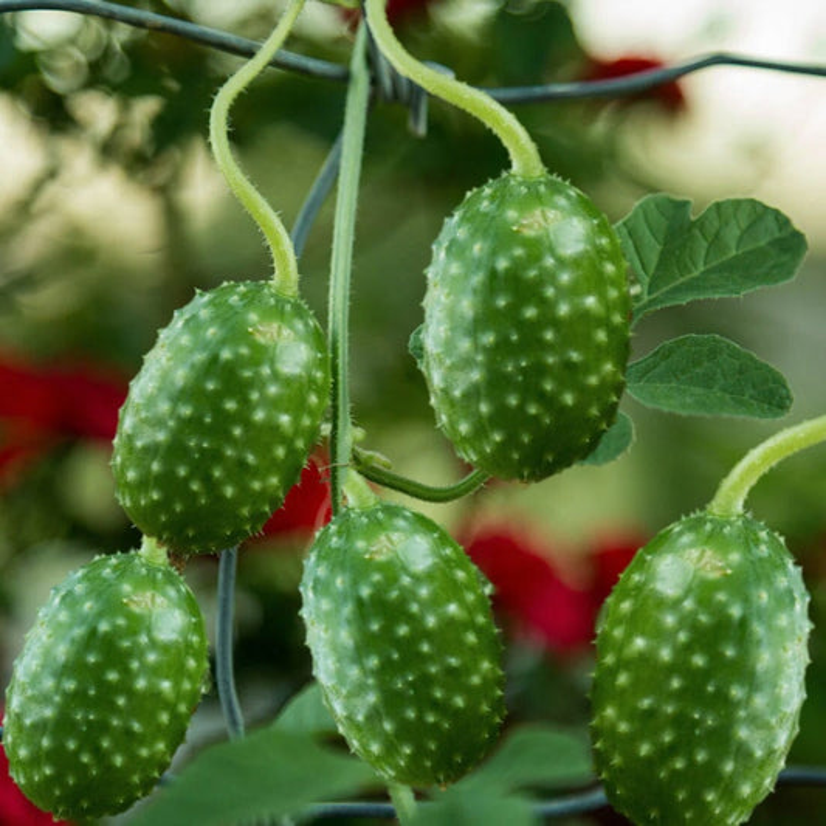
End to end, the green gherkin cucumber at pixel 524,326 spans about 54 millimetres.
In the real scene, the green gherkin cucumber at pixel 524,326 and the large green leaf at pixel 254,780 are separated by 102 millimetres, point to point.
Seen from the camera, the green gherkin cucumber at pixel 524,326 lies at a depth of 400 millimetres.
